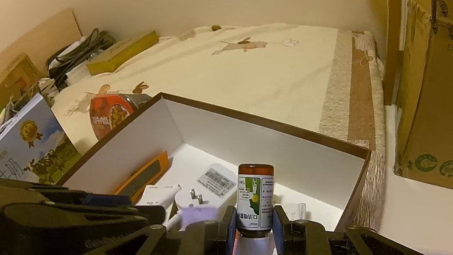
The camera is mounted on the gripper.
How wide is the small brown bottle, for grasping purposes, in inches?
Approximately 0.8 inches.
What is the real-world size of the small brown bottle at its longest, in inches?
Approximately 1.6 inches.
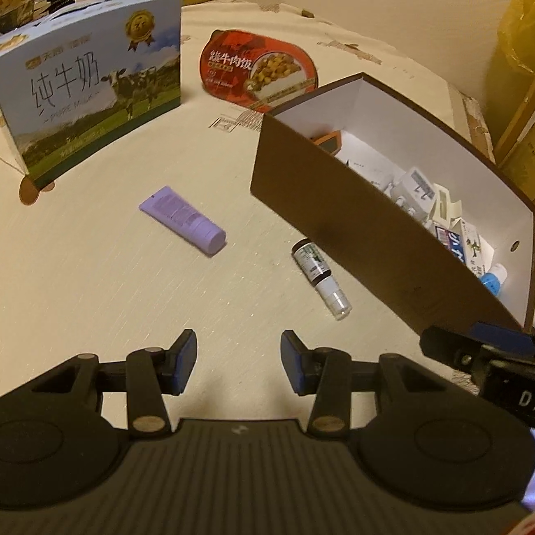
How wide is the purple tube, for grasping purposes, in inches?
Approximately 1.3 inches.
